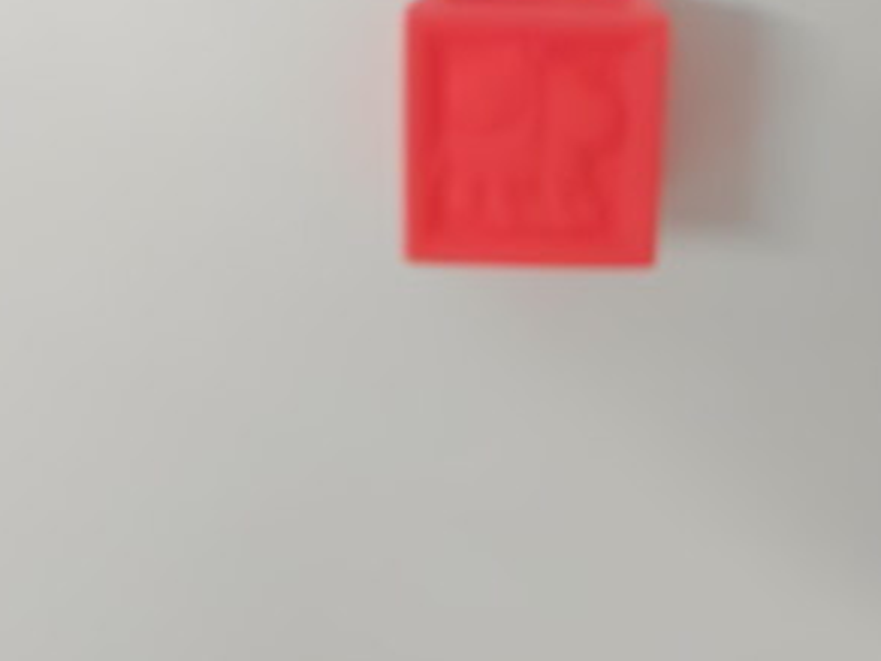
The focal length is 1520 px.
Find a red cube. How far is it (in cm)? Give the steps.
Pixel: (535, 86)
Edges: (408, 121), (662, 128)
Span in pixels = √((662 − 408)² + (128 − 121)²) = 254 px
Physical span ≈ 5.2 cm
Depth = focal length × physical span / span in pixels = 1520 × 5.2 / 254 = 31.1 cm
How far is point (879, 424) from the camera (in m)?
0.387
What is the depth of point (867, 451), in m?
0.389
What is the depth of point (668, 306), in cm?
37.8
